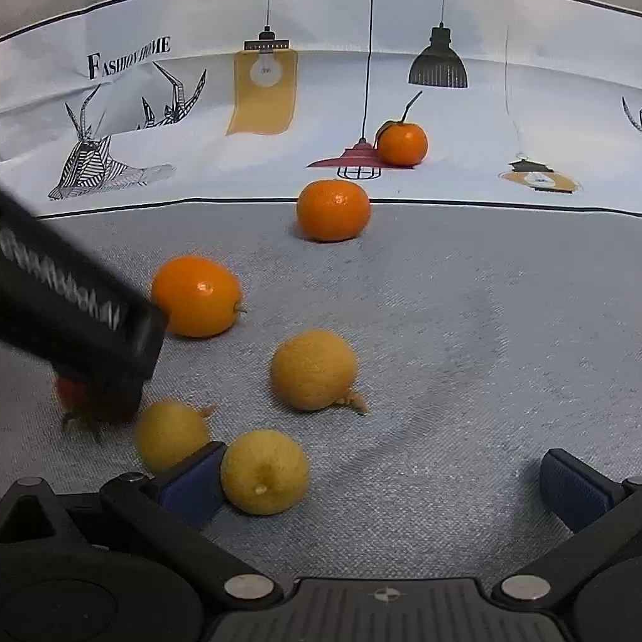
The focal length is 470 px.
From where the picture was taken, the orange fruit near (331,210) is about 237 millimetres away.
The orange fruit near (331,210) is roughly 40 millimetres across.
